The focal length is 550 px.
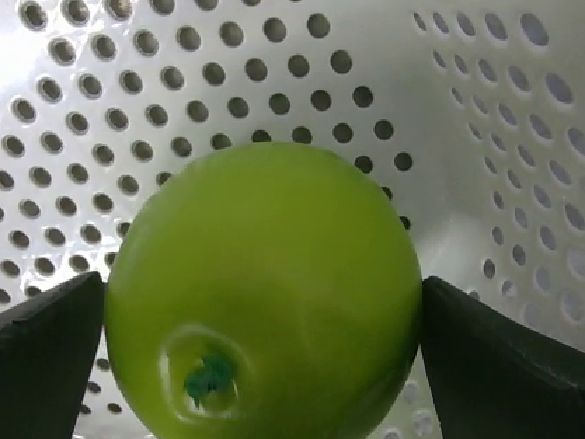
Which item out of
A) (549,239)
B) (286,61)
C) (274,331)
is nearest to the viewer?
(274,331)

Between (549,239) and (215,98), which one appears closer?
(549,239)

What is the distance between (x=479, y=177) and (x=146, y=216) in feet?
0.31

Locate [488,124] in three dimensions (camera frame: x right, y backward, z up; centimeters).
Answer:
(4.9, -13.9, 2.4)

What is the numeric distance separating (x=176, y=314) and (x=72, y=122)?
84 mm

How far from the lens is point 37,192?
6.80 inches

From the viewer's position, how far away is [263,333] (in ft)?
0.36

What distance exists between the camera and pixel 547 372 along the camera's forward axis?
84 mm

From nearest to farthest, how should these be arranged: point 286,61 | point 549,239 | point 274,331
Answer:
1. point 274,331
2. point 549,239
3. point 286,61

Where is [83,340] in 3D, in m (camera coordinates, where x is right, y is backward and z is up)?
(-0.052, -0.136, -0.030)

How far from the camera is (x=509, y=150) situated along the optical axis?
13.6cm

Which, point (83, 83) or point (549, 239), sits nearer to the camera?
point (549, 239)

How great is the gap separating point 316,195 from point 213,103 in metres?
0.06

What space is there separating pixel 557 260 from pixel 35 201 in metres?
0.15

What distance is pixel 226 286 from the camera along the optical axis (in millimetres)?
111

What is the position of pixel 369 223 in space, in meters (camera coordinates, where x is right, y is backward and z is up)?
(0.017, -0.124, -0.001)

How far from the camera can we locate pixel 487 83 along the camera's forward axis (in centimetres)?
12.6

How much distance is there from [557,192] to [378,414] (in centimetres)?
6.4

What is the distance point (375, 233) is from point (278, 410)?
4.3 cm

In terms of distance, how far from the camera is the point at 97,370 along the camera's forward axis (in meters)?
0.20

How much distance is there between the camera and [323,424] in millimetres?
116

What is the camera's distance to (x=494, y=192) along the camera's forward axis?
15.7 cm

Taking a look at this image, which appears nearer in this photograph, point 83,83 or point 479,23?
point 479,23
